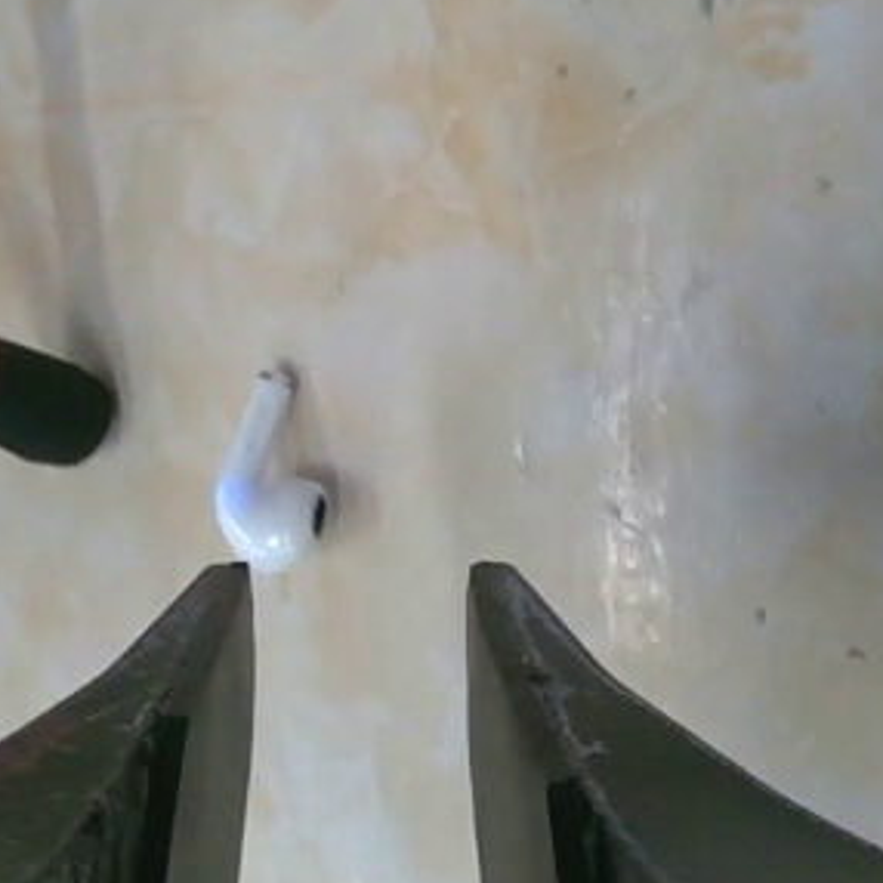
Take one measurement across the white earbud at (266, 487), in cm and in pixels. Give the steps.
Physical span ≈ 2.6 cm
Endpoints: (244, 416), (290, 564)
Span in pixels = √((290 - 244)² + (564 - 416)²) = 155 px
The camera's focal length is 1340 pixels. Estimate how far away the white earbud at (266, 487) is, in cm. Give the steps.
Depth = focal length × physical span / span in pixels = 1340 × 2.6 / 155 = 22.5 cm
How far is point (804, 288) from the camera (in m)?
0.16
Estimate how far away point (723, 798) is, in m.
0.08
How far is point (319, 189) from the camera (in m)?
0.21
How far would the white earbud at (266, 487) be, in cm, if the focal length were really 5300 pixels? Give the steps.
Depth = focal length × physical span / span in pixels = 5300 × 2.6 / 155 = 88.9 cm
